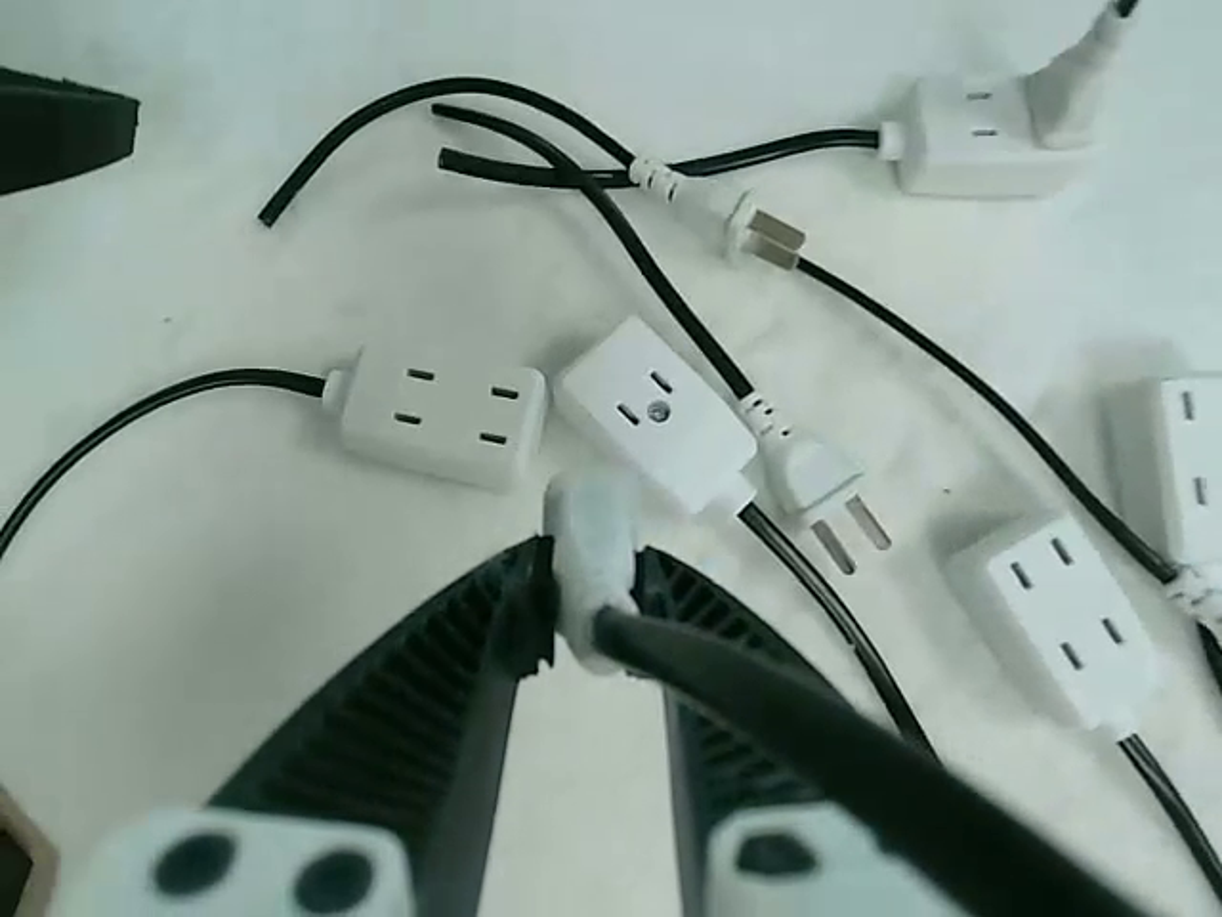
The physical width of the corded outlet block comes out to 3.1cm.
End to end, the corded outlet block spans about 5.8cm.
Going straight from the corded outlet block at (428, 405) to the square white socket at (650, 413) covers 5.8cm.
The range from the camera to the square white socket is 21.7cm.
